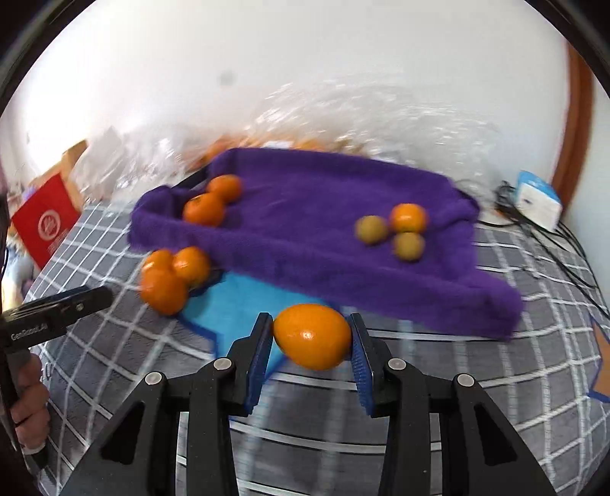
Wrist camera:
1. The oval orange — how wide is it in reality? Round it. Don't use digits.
Four centimetres.
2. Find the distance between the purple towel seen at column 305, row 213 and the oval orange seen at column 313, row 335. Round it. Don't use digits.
Seventeen centimetres.
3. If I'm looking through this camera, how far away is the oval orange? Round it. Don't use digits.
Ten centimetres.
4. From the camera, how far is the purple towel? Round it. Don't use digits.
Twenty-four centimetres.
